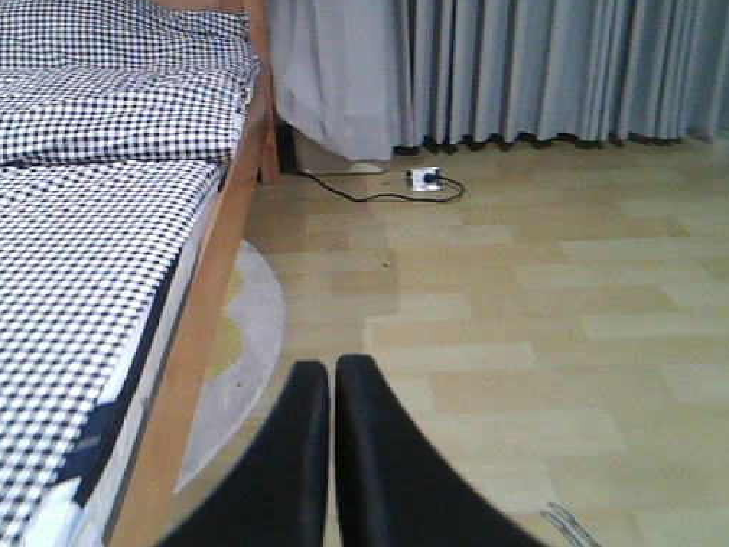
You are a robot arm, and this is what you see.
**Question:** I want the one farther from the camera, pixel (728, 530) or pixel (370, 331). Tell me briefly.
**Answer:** The farther one is pixel (370, 331).

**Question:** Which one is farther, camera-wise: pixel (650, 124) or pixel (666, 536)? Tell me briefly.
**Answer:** It would be pixel (650, 124).

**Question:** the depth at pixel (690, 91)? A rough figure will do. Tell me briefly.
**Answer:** Estimated at 9 feet.

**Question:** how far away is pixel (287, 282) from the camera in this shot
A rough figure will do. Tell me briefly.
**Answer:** Approximately 6 feet.

